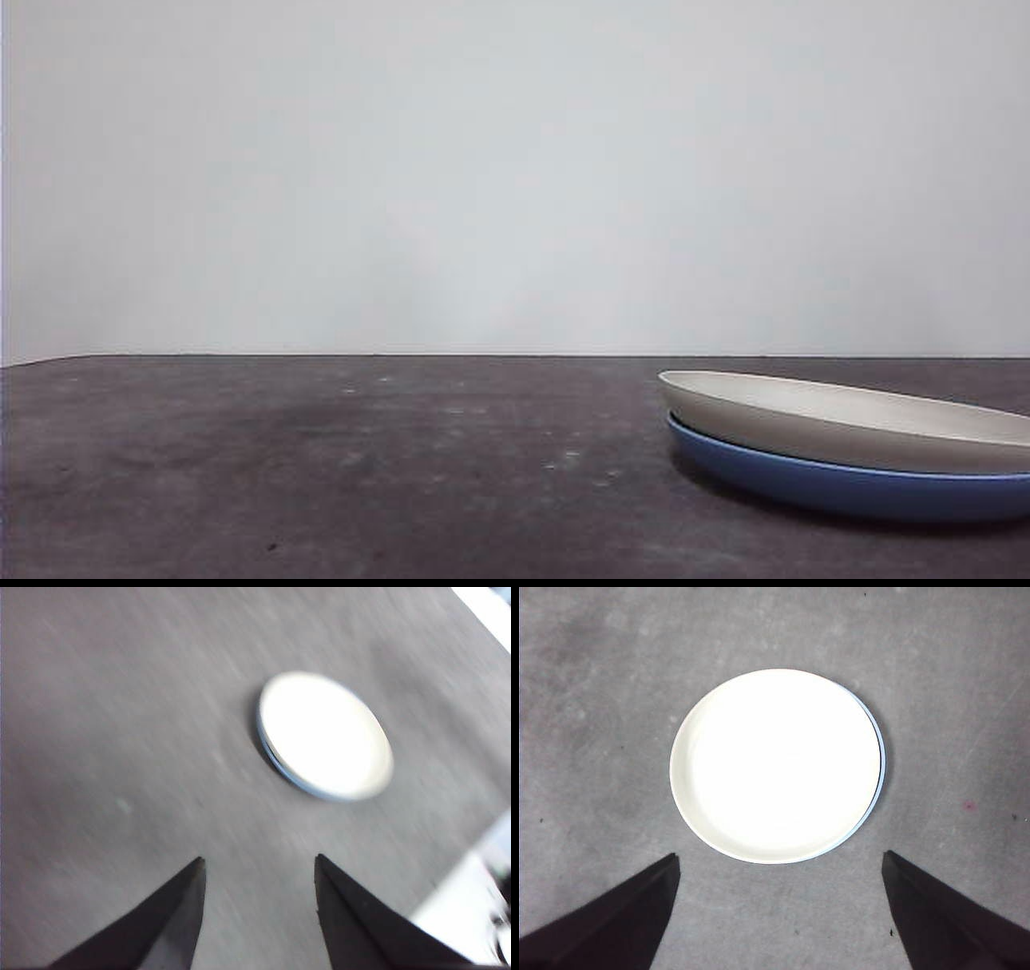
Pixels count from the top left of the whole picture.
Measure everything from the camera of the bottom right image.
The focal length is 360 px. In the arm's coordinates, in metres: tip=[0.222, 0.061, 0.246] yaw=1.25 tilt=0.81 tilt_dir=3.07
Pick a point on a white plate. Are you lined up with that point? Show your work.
White plate: at (774, 765)
Spot straight below the gripper: (842, 907)
Offset right in the image ~ -0.061 m
Offset up in the image ~ 0.138 m
Image right, in the arm's axes = (cos(yaw), sin(yaw)) = (cos(1.25), sin(1.25)) = (0.315, 0.949)
Image up, in the arm's axes = (-sin(yaw), cos(yaw)) = (-0.949, 0.315)
Move = offset right * image right + offset up * image up = -0.061 * (0.315, 0.949) + 0.138 * (-0.949, 0.315) = (-0.150, -0.014) m
Goal = tip + move = (0.222, 0.061) + (-0.150, -0.014) = (0.072, 0.047) m
Length of the move = sqrt((-0.150)**2 + (-0.014)**2) = 0.151 m
Lined up (within 0.02 m)? 0.151 >= 0.02, so no
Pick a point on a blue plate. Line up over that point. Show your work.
Blue plate: at (881, 767)
Spot straight below the gripper: (842, 907)
Offset right in the image ~ 0.046 m
Offset up in the image ~ 0.122 m
Image right, in the arm's axes = (cos(yaw), sin(yaw)) = (cos(1.25), sin(1.25)) = (0.315, 0.949)
Image up, in the arm's axes = (-sin(yaw), cos(yaw)) = (-0.949, 0.315)
Move = offset right * image right + offset up * image up = 0.046 * (0.315, 0.949) + 0.122 * (-0.949, 0.315) = (-0.101, 0.082) m
Goal = tip + move = (0.222, 0.061) + (-0.101, 0.082) = (0.121, 0.143) m
Length of the move = sqrt((-0.101)**2 + 0.082**2) = 0.130 m
Lined up to begin with (within 0.02 m)? 0.130 >= 0.02, so no
